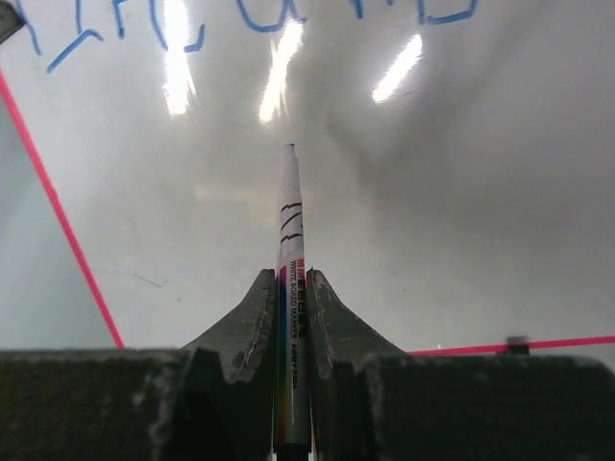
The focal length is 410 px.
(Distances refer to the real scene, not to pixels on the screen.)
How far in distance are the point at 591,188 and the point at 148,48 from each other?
254mm

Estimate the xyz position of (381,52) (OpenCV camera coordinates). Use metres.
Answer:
(0.037, -0.090, 0.209)

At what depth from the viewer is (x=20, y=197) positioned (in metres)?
0.431

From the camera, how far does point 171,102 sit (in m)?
0.226

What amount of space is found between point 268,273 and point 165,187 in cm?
13.9

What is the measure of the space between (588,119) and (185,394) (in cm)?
25.0

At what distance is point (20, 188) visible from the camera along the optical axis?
1.427 ft

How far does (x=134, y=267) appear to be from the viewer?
0.902 feet

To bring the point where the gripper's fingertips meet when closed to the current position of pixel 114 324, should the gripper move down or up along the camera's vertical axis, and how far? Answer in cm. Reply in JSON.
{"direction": "down", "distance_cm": 5.1}

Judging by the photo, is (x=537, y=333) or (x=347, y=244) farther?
(x=537, y=333)

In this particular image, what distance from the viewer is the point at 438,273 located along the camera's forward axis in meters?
0.264

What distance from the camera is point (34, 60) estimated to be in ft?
0.719

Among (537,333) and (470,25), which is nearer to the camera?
(470,25)

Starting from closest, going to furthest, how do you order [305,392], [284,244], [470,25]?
[305,392] < [284,244] < [470,25]

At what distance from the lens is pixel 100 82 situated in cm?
22.3

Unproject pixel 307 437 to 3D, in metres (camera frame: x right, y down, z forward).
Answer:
(0.000, 0.047, 0.094)

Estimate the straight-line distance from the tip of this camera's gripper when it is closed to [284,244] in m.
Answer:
0.013

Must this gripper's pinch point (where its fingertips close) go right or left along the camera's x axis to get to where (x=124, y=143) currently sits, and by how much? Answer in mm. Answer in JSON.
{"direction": "left", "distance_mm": 102}

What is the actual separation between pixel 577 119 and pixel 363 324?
195mm

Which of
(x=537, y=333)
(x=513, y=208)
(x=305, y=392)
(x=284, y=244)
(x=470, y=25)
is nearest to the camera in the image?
(x=305, y=392)

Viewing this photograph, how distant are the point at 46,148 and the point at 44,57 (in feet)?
0.171

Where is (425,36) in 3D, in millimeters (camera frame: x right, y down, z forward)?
(58, -96, 206)

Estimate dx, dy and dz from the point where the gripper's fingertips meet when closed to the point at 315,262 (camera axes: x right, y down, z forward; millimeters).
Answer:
(10, 3, 116)

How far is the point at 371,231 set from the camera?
254 mm

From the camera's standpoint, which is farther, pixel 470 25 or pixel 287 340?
pixel 470 25

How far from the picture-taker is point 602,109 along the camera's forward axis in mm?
216

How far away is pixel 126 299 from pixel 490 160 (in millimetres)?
252
